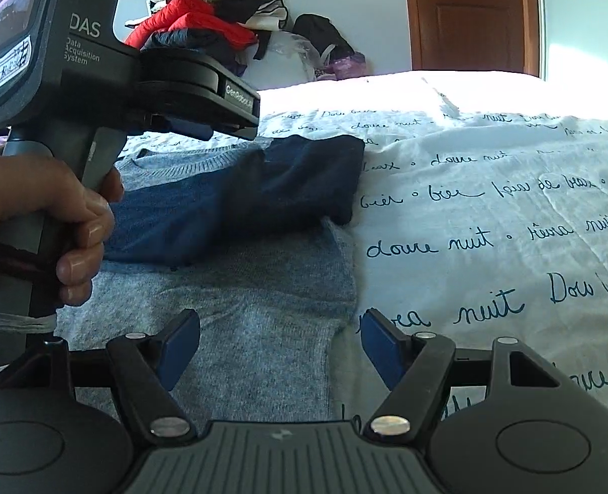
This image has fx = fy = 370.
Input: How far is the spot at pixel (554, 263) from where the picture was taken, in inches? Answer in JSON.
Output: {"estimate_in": 8.4}
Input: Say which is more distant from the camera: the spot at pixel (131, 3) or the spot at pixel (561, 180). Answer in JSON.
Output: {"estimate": "spot at pixel (131, 3)"}
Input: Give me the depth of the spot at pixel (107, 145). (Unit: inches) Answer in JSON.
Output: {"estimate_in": 5.6}
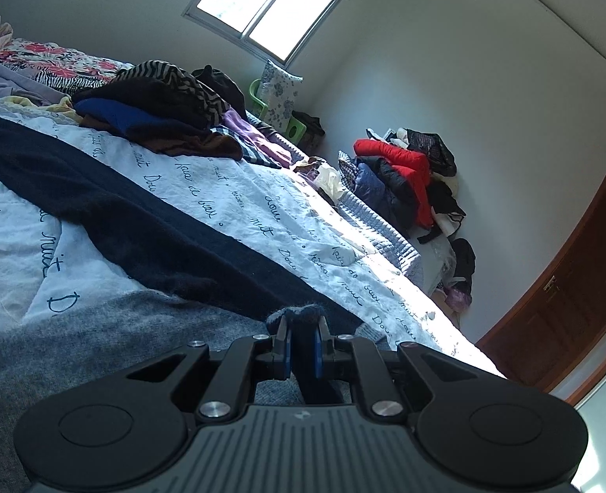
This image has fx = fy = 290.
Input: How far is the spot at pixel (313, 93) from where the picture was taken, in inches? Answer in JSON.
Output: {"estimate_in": 103.4}
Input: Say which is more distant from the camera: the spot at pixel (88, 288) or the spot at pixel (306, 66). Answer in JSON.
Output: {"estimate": "spot at pixel (306, 66)"}
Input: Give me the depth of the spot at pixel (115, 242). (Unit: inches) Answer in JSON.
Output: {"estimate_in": 8.1}
